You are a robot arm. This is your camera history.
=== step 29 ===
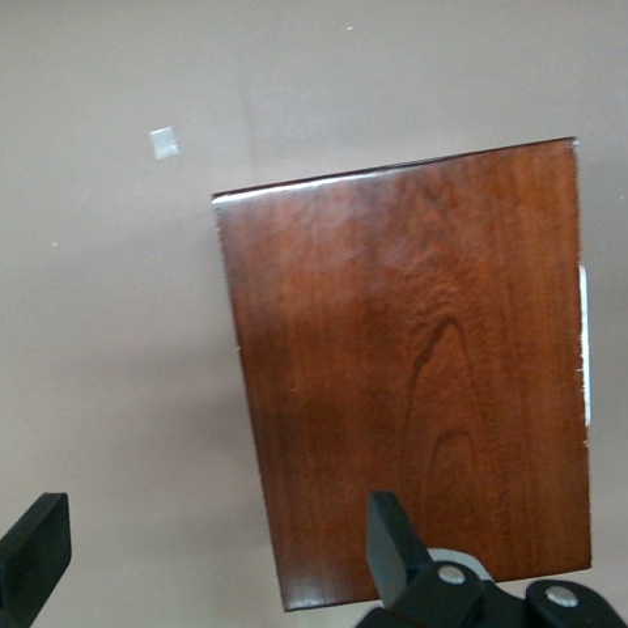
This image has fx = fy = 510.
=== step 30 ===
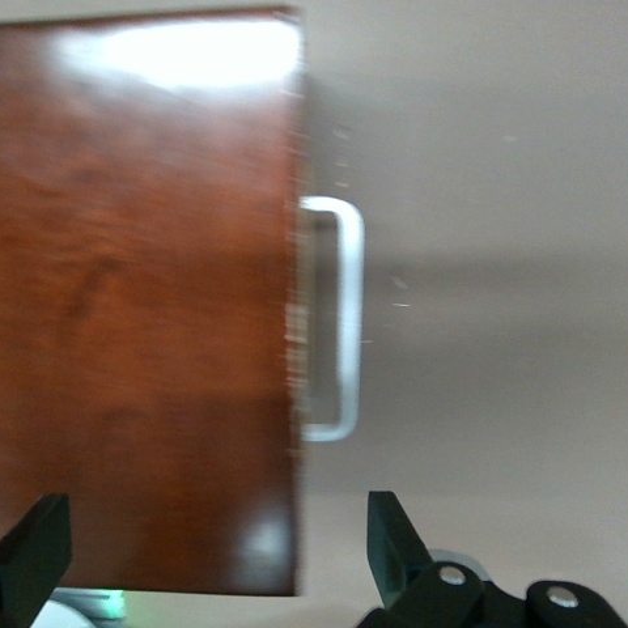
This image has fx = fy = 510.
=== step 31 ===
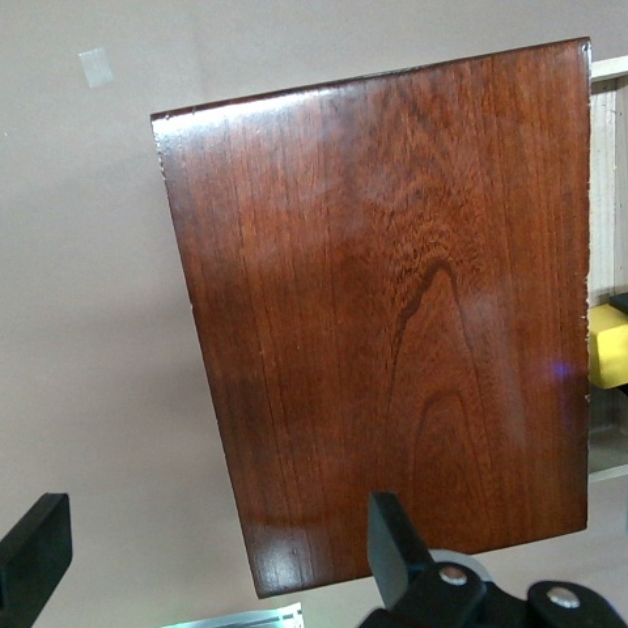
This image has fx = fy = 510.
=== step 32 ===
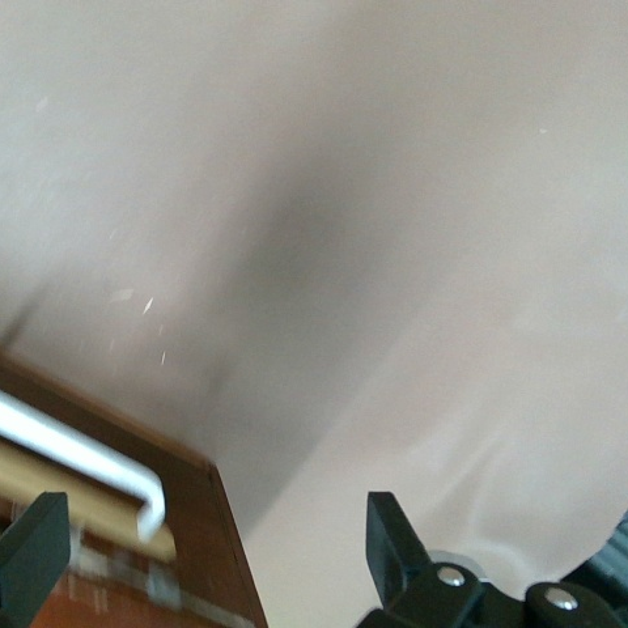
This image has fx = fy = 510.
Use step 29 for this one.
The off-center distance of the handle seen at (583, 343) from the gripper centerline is 257 millimeters right.
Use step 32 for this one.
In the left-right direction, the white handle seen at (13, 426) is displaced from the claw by 113 millimeters left.
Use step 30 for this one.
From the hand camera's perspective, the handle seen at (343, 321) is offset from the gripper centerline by 33 millimeters up.
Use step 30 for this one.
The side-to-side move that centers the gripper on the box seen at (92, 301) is 77 millimeters left.
